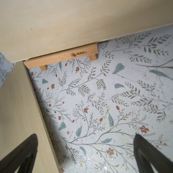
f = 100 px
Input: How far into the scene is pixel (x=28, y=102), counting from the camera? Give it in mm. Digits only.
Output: 350
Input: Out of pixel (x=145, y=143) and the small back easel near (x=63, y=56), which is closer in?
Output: pixel (x=145, y=143)
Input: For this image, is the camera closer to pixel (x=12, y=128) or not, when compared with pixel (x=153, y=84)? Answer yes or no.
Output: No.
